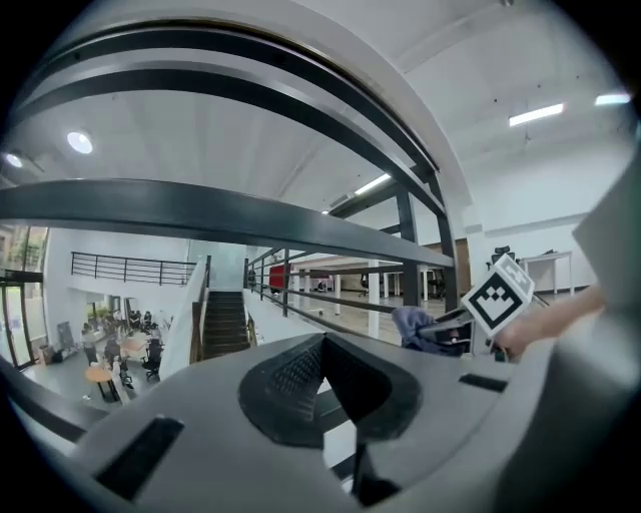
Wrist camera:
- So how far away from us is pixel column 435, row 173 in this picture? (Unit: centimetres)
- 46.9 cm
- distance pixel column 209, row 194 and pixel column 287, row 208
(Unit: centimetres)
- 13.4 cm
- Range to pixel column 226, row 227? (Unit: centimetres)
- 19.7 cm
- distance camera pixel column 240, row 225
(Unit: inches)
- 7.8 in
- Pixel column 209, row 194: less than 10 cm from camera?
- no
